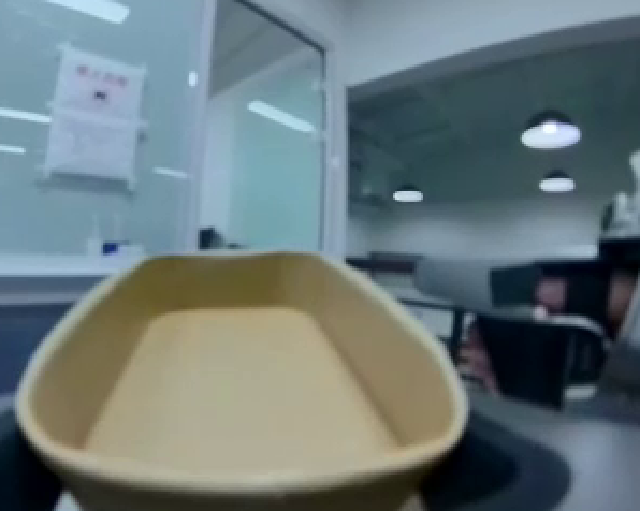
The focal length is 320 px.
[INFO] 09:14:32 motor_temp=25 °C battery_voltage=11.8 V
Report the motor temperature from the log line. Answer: 25 °C
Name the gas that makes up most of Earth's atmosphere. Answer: Nitrogen
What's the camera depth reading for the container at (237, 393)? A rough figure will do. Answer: It's about 12 cm away.
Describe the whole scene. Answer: An empty tan tray with raised, rounded sides fills the foreground of a blurry indoor room. Behind it on the left are glass panels with a sheet of paper stuck to one of them. On the right is an open area with dark furniture and hanging lamps.
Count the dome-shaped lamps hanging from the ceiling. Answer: There are three dome-shaped hanging lamps.
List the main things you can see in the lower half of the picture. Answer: An empty tan tray, a dark surface, dark furniture
